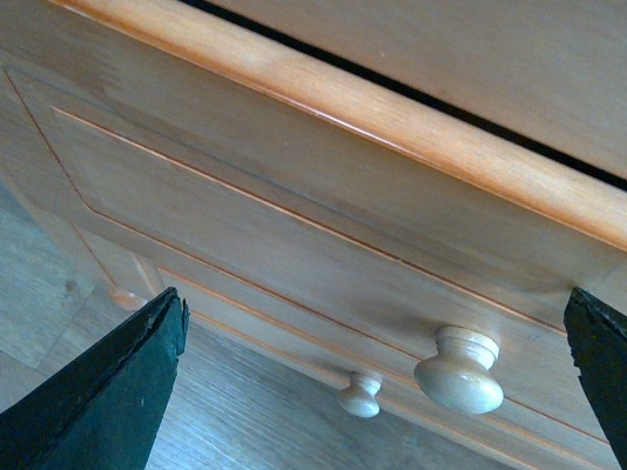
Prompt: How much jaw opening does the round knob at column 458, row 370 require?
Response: Roughly 0.018 metres.

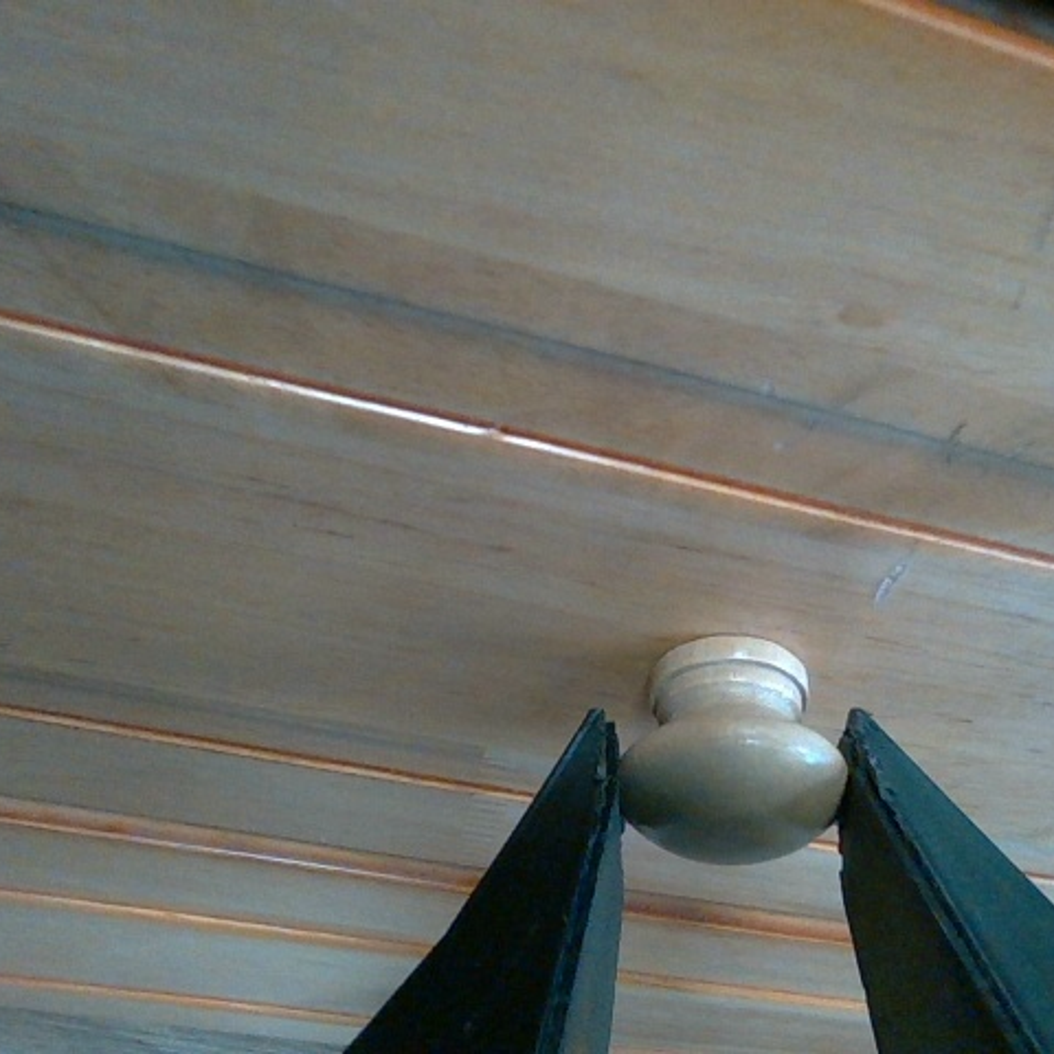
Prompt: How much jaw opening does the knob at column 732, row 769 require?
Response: Roughly 0.020 metres.

